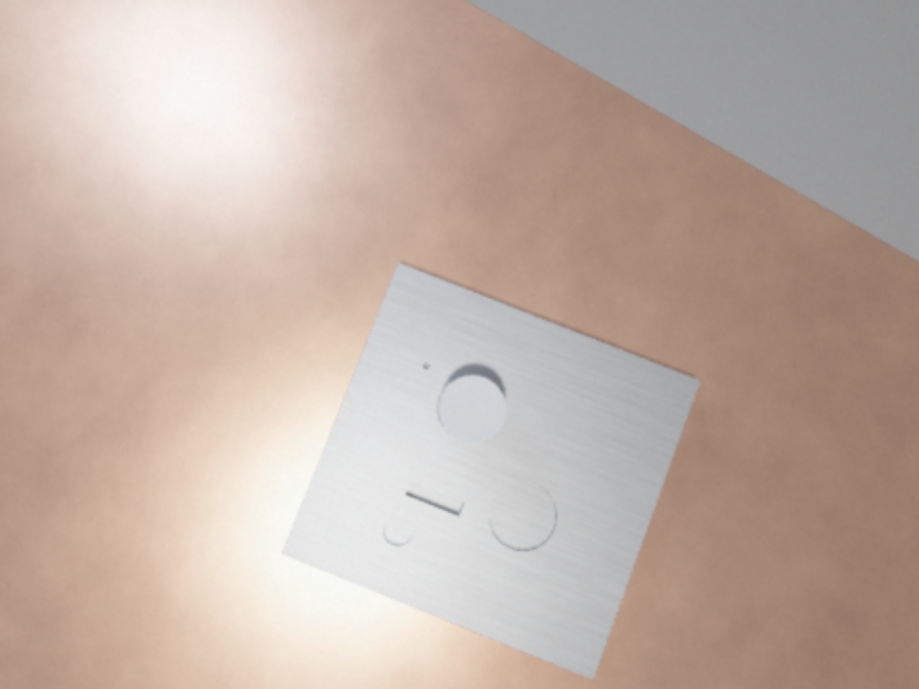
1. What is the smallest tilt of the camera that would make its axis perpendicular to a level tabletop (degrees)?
6
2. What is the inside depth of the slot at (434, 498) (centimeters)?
0.8
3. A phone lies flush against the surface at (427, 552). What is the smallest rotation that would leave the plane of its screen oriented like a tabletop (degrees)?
0
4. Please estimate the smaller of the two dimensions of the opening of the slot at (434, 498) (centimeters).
0.9
